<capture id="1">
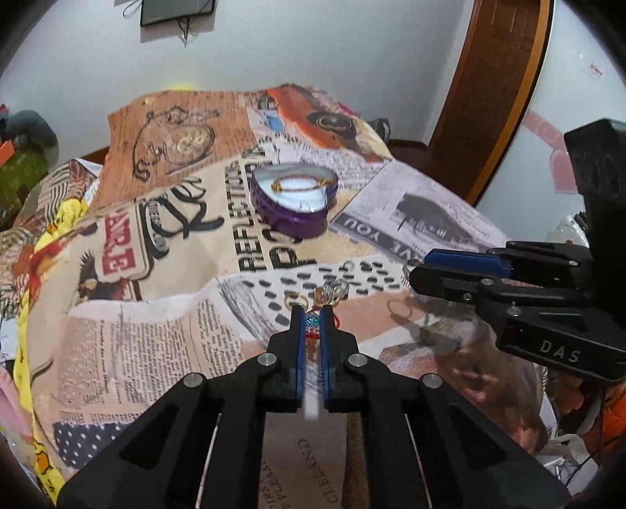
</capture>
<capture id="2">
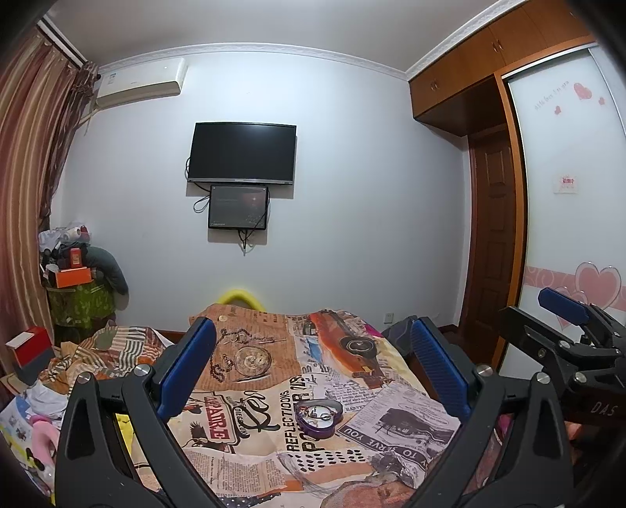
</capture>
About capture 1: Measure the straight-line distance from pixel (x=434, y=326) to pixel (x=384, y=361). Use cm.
5.5cm
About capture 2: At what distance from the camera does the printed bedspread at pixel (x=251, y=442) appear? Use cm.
34.1cm
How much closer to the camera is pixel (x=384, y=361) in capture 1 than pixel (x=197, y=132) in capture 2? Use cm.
123.7cm
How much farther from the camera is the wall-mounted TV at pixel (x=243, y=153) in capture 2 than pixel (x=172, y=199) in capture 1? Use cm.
120.6cm
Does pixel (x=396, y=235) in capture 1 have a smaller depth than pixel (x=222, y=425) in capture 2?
Yes
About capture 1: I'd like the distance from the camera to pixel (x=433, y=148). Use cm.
189.6cm
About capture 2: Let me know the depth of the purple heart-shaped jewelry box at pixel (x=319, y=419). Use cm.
39.7cm
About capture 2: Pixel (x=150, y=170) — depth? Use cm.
138.9cm
